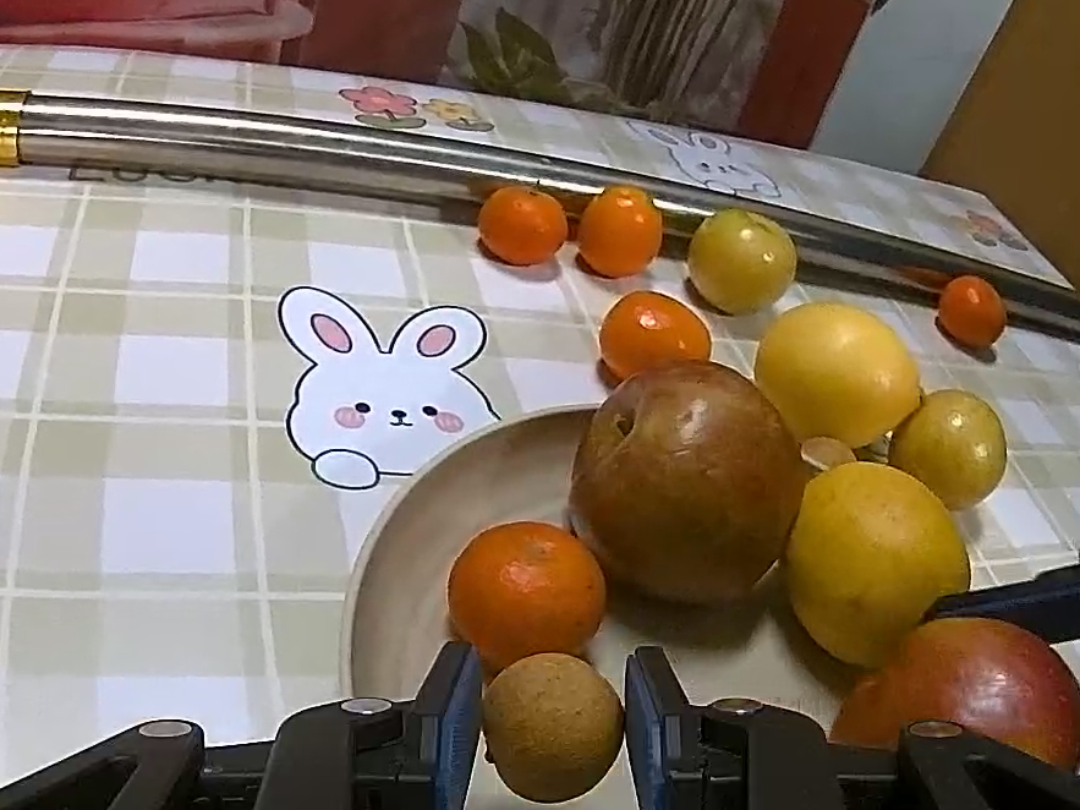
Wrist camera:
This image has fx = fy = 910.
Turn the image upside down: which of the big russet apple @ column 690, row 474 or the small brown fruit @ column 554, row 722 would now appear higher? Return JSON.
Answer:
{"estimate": "the small brown fruit"}
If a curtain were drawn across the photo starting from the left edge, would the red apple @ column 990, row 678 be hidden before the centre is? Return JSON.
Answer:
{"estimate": "no"}
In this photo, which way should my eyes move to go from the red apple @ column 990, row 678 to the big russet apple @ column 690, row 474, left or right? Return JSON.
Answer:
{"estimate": "left"}
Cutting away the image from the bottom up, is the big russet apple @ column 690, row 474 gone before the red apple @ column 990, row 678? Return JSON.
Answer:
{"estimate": "no"}
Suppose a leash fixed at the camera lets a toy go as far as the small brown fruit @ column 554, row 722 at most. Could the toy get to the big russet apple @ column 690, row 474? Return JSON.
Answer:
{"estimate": "no"}
